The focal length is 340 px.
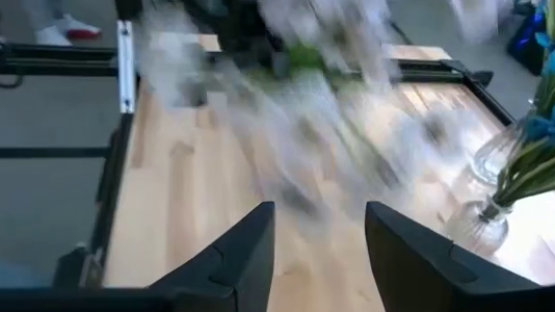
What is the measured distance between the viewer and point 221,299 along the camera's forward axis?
0.052m

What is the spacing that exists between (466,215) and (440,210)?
0.439ft

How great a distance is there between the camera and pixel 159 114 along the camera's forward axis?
1.922 ft

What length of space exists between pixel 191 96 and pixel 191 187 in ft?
0.570

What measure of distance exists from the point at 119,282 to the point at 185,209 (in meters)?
0.115

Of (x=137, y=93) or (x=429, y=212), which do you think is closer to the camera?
(x=429, y=212)

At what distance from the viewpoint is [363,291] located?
15.56 inches

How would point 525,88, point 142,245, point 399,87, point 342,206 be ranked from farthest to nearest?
1. point 525,88
2. point 399,87
3. point 342,206
4. point 142,245

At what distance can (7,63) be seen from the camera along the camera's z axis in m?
0.629

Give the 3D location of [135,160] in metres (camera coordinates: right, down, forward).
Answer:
(-0.207, 0.007, 0.506)

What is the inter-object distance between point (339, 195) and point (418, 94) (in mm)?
381

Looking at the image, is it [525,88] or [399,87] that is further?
[525,88]

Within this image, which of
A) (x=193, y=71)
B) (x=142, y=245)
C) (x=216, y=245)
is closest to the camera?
(x=216, y=245)

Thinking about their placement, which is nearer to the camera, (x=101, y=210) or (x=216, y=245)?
(x=216, y=245)

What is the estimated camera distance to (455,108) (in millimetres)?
715

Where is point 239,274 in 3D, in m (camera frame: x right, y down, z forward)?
(-0.007, 0.022, 0.062)

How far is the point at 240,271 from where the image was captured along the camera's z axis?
0.063m

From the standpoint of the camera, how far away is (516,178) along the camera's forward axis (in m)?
0.311

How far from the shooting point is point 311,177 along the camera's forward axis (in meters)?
0.521

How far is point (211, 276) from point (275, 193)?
1.409 ft

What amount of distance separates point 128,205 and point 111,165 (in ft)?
0.262

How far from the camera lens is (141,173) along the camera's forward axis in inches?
19.27

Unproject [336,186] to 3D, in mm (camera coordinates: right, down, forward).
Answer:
(91, 47, 513)
